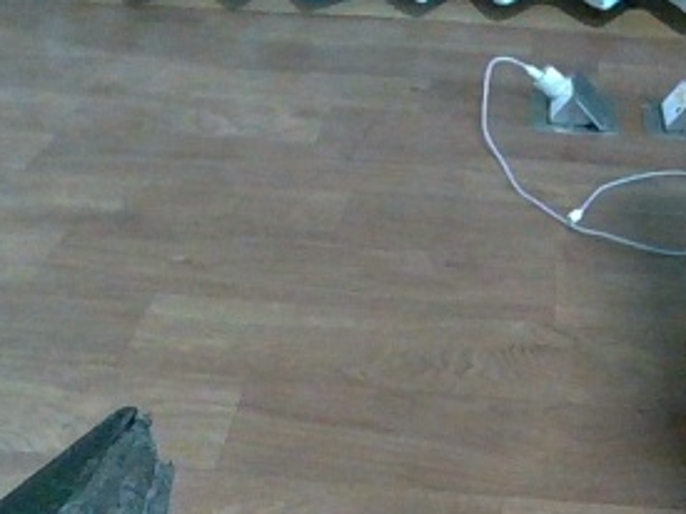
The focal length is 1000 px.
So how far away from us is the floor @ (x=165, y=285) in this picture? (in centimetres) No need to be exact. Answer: ~107 centimetres
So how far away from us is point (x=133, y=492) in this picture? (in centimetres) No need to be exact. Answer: ~9 centimetres
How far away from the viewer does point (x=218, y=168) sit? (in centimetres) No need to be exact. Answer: ~126 centimetres
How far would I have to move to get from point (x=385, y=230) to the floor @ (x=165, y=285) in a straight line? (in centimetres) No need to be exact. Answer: ~25 centimetres
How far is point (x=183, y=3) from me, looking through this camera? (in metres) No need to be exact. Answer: ~1.73 metres
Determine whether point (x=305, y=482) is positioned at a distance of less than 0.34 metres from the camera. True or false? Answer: false
